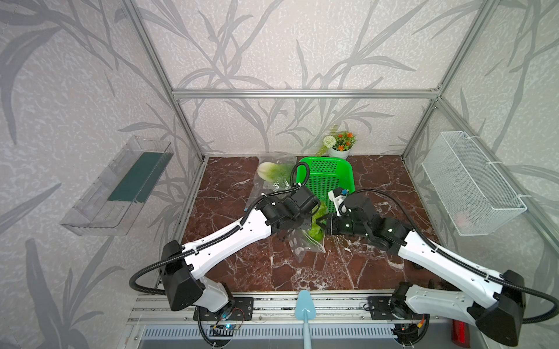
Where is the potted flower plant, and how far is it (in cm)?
(339, 145), 110.1 cm
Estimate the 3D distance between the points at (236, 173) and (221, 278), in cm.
52.6
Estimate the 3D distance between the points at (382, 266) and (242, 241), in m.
0.637
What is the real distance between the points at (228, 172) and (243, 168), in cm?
8.6
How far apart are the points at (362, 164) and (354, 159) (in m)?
0.054
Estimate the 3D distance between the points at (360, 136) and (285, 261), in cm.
75.4
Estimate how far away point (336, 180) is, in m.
1.117
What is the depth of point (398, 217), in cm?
98.5
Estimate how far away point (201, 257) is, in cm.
42.2
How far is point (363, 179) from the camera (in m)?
1.126
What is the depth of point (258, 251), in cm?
88.7
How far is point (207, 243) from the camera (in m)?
0.436
